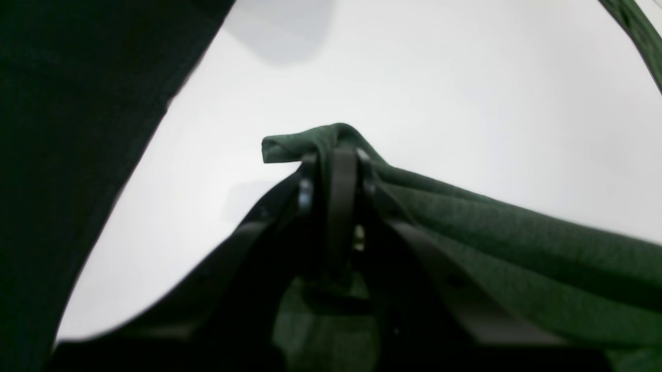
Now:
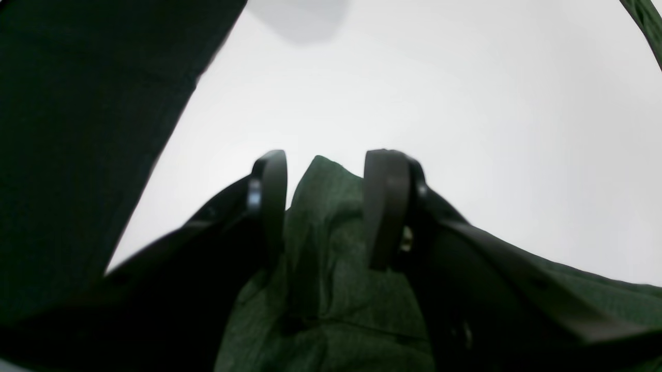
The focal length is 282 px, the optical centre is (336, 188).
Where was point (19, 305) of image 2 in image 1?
out of view
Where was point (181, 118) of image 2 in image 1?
[152, 146]
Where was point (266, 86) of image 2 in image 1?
[243, 107]
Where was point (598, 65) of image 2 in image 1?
[587, 72]
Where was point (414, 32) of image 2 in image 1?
[397, 45]
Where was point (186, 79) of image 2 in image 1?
[157, 103]
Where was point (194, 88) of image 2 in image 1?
[165, 111]
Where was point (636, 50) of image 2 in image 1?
[625, 56]
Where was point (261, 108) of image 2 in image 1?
[239, 131]
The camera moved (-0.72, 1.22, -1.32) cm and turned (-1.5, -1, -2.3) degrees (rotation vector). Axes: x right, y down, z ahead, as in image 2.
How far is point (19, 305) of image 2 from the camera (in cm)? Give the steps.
In image 1: out of view, so can't triangulate
Depth by eye ≈ 15.8 cm
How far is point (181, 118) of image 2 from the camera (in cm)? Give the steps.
In image 1: (152, 146)
Lens distortion: small
Corrected for the turn = (152, 146) rotated by (1.5, 1, 2.3) degrees = (160, 132)
Disparity in x = 160 − 181 = -21 px
Pixels from centre = 160 − 336 = -176 px
Depth = (focal length × move right − pixels from centre × move ahead) ÷ disparity = (282 × (-0.72) − (-176) × (-1.32)) ÷ (-21) = (-203.04 − 232.32) ÷ (-21) = -435.36 ÷ (-21) = 20.7 cm
